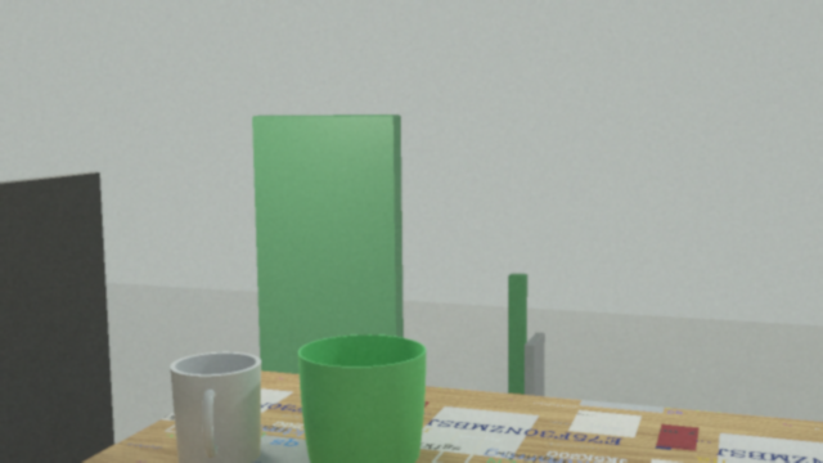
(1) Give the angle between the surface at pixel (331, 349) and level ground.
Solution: approximately 89°
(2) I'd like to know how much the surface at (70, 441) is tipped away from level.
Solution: approximately 90°
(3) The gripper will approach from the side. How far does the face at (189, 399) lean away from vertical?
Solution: approximately 2°
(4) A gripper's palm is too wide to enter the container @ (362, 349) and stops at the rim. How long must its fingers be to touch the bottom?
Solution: approximately 10 cm
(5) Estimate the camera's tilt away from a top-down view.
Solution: approximately 82°
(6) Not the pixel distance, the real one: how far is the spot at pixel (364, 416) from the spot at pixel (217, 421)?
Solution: approximately 15 cm
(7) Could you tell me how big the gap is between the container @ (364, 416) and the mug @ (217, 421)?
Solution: approximately 4 cm
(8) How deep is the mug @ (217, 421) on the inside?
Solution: approximately 9 cm
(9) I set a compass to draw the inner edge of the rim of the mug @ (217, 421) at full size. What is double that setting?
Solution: approximately 8 cm
